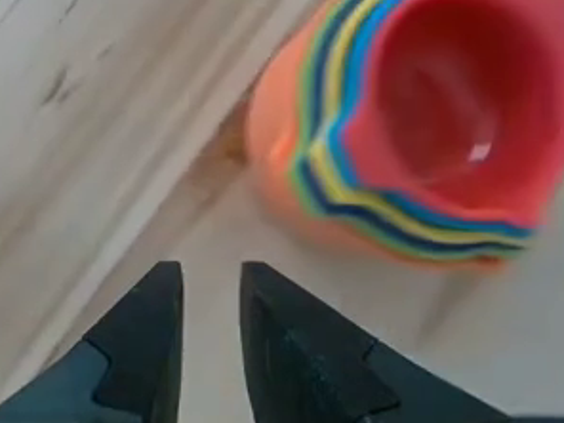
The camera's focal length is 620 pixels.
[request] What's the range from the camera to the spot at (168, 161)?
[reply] I'd estimate 20.4cm.
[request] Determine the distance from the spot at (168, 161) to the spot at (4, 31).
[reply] Somewhere around 6.8cm.
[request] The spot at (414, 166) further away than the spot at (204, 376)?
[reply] No
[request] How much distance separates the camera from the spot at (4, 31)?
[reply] Looks like 18.4cm.
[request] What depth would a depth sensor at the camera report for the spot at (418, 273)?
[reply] Roughly 24.0cm from the viewpoint.
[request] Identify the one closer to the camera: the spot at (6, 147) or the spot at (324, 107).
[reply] Closer: the spot at (324, 107)
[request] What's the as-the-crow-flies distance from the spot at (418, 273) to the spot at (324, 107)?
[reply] Just about 10.3cm.
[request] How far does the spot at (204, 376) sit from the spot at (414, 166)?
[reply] Somewhere around 9.6cm.
